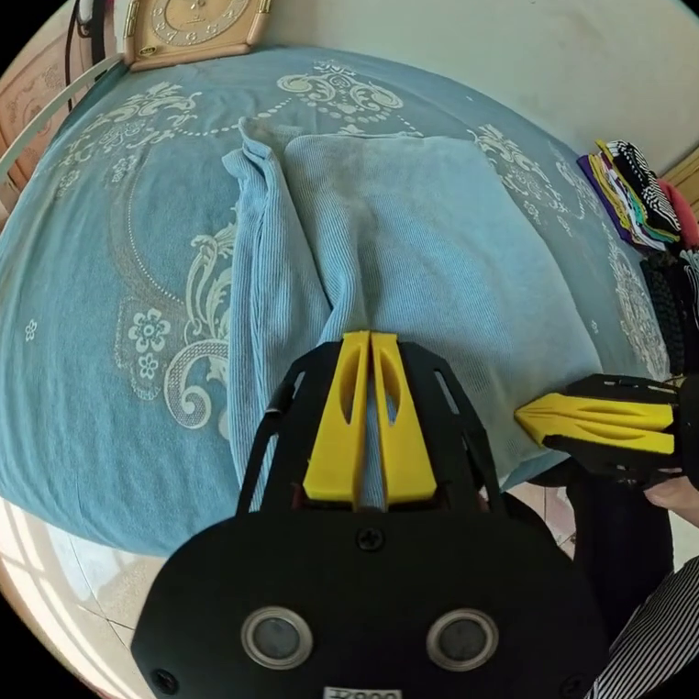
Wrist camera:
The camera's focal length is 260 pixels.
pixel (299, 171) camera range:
226mm.
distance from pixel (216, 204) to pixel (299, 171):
112mm.
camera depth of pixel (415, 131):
383mm.
